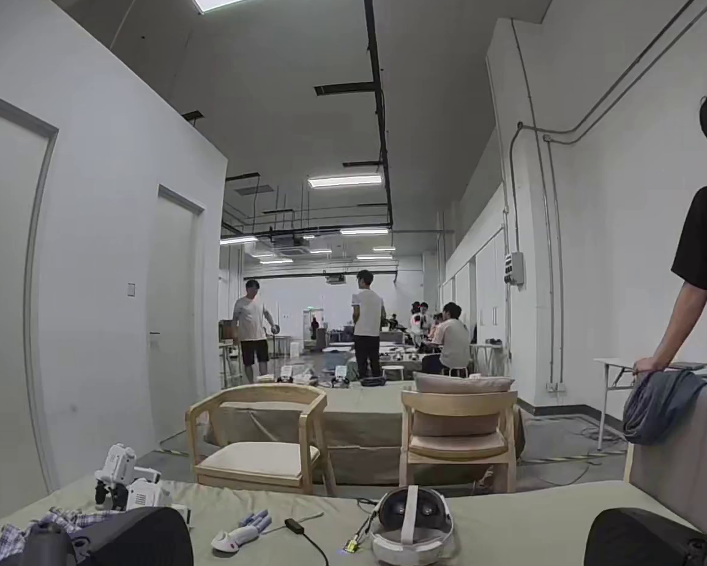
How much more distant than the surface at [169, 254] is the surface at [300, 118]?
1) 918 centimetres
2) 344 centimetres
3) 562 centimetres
2)

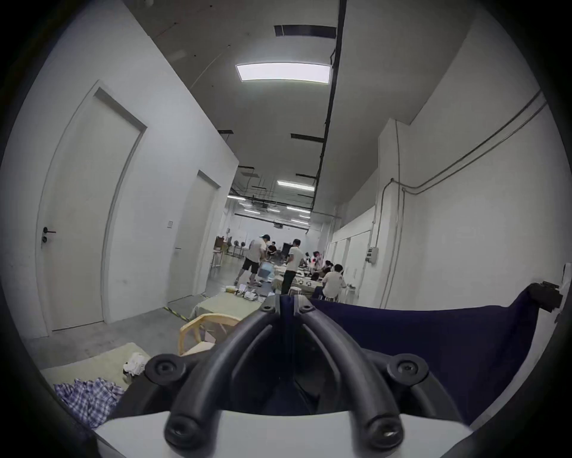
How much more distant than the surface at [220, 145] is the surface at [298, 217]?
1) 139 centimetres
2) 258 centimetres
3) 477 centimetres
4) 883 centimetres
3)

